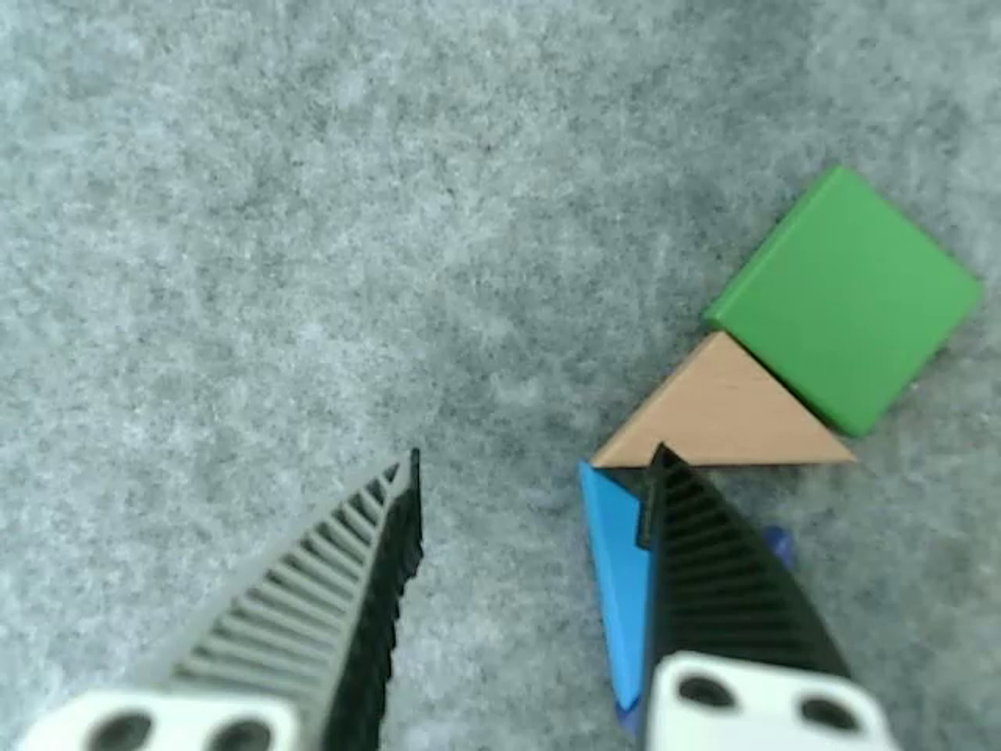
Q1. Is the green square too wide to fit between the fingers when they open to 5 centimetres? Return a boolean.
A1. False

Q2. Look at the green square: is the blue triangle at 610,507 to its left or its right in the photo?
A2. Left

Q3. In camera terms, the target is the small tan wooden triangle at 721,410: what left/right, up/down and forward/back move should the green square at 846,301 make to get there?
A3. Left by 2.2 centimetres, down by 2.0 centimetres and forward by 0.2 centimetres

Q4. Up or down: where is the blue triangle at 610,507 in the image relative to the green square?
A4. Down

